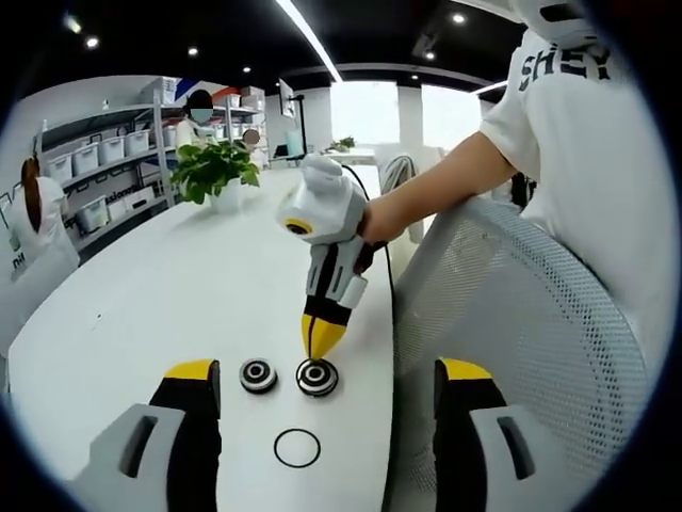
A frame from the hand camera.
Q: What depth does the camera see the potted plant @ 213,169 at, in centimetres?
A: 68.8 centimetres.
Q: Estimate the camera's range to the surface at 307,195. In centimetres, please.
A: 19.4 centimetres.
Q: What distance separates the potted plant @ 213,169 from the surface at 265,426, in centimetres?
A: 80.7 centimetres.
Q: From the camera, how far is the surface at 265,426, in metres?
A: 0.173 metres.
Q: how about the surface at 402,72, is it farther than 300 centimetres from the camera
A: Yes.
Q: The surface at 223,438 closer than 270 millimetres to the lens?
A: Yes.
